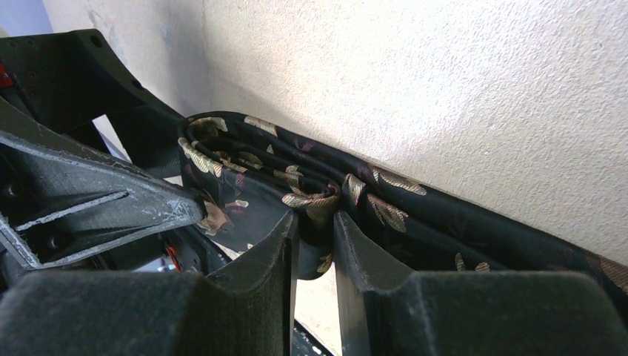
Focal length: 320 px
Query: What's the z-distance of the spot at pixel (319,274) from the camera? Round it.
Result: That's 16 cm.
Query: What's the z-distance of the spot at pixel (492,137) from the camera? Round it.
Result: That's 10 cm.
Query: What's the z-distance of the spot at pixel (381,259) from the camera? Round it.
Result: That's 9 cm.
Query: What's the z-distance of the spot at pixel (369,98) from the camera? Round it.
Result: That's 13 cm.
